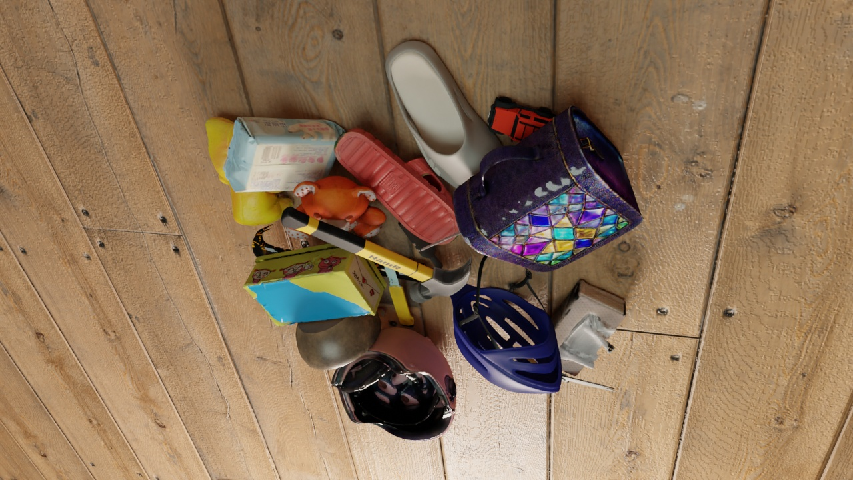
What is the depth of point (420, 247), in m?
1.045
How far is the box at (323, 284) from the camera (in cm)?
107.9
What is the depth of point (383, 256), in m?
0.940
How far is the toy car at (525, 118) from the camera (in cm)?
87.2
